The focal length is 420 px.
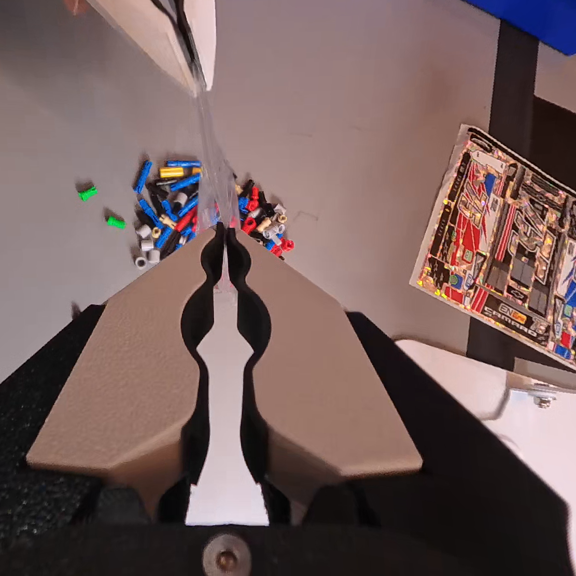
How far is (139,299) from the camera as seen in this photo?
94 mm

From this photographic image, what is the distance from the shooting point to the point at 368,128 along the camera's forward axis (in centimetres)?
36.1

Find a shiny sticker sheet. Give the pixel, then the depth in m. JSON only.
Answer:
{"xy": [518, 251], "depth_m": 0.405}

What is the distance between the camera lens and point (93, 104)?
273 mm

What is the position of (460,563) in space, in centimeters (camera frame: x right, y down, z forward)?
(2.1, 3.5, 5.8)

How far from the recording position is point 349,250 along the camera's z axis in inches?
13.36

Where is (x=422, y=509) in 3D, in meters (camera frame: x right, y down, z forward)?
(0.018, 0.031, 0.063)

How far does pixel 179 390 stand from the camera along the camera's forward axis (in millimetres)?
75

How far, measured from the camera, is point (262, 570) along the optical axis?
5.1 cm

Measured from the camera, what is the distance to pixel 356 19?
1.212ft

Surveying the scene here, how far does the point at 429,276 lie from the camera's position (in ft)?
1.20
